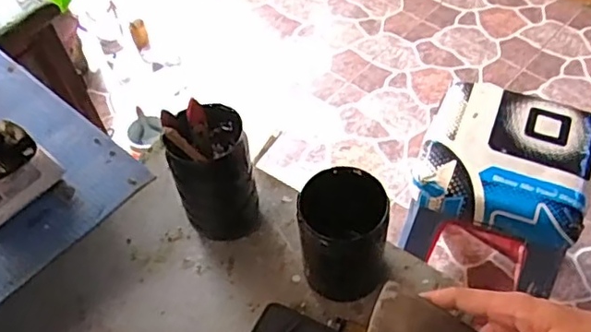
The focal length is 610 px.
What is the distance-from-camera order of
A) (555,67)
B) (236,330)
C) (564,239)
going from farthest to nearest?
(555,67) > (564,239) > (236,330)

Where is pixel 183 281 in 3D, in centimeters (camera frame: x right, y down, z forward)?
(-12.6, 13.0, 68.3)

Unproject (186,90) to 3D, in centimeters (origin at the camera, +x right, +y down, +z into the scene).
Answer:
(-36.4, -25.2, 205.2)

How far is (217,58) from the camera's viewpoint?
2.149 meters

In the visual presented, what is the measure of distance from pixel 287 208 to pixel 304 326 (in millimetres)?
175

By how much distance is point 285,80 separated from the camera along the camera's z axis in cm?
203.5

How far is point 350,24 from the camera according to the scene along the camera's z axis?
7.096 feet

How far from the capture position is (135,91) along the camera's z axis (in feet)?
6.727

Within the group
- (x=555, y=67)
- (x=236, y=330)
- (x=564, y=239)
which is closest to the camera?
(x=236, y=330)

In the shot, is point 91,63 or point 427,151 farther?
point 91,63

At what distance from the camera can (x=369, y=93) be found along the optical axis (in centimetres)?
197.7

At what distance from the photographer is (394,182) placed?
1.735 metres

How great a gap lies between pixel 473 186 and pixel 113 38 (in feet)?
4.717

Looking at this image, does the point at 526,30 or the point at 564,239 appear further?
the point at 526,30

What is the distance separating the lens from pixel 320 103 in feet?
6.482

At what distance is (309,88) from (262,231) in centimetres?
133.3

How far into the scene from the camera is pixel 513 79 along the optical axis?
1.907 metres

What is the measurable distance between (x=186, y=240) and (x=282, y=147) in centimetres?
114.8

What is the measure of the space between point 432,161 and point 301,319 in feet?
2.023

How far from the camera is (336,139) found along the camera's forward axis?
184.7 centimetres

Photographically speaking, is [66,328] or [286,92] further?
[286,92]

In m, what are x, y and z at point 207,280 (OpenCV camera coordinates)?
(-0.099, 0.129, 0.681)

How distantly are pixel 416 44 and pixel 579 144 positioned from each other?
41.63 inches
